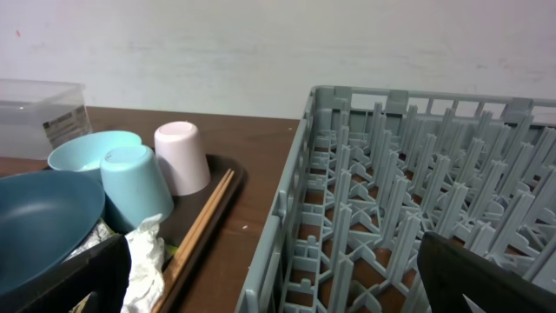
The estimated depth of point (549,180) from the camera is 30 cm.
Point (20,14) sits 60 cm from the camera.
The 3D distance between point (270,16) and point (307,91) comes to 16 cm.
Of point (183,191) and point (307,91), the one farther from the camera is point (307,91).
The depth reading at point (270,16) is 53 cm.
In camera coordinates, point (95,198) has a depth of 32 cm.
